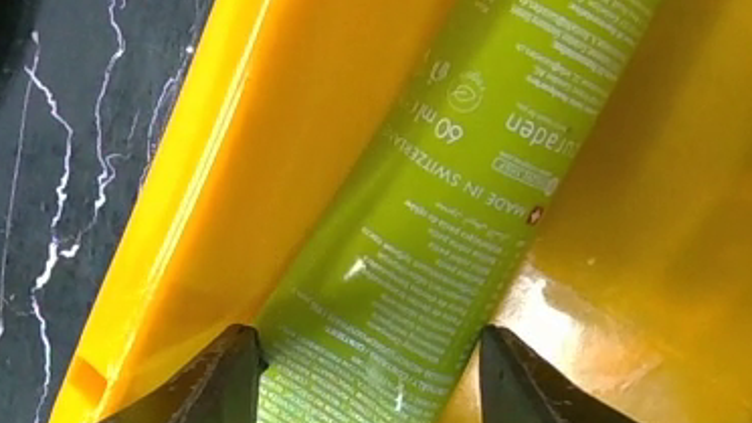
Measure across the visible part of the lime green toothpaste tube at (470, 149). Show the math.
True span ≈ 3.1 cm
Edges: (394, 109), (553, 193)
Apparent span = √((553 - 394)² + (193 - 109)²) = 180 px
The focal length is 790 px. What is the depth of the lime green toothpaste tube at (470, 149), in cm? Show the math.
Distance = focal length × true span / apparent span = 790 × 3.1 / 180 = 13.6 cm
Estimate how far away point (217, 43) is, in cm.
10.8
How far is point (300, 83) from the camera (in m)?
0.118
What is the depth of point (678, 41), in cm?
14.7
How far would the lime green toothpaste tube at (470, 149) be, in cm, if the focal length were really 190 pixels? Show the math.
Distance = focal length × true span / apparent span = 190 × 3.1 / 180 = 3.3 cm
